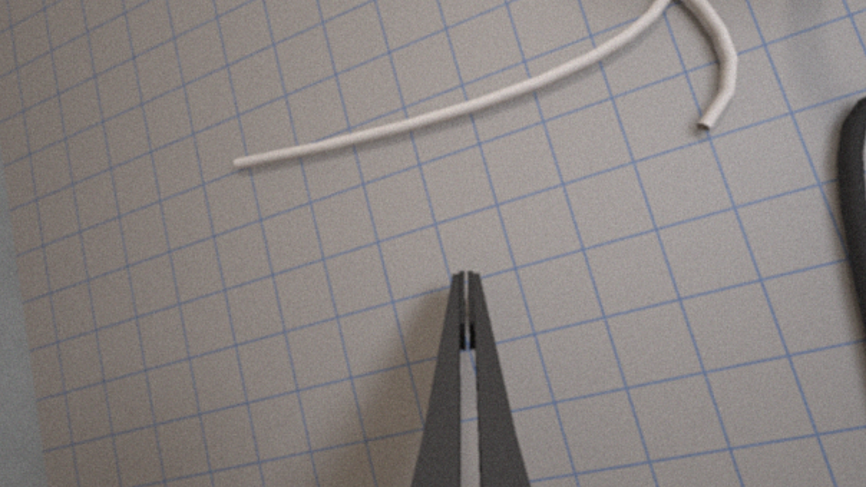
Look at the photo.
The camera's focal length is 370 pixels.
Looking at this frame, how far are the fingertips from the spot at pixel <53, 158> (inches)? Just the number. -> 9.8
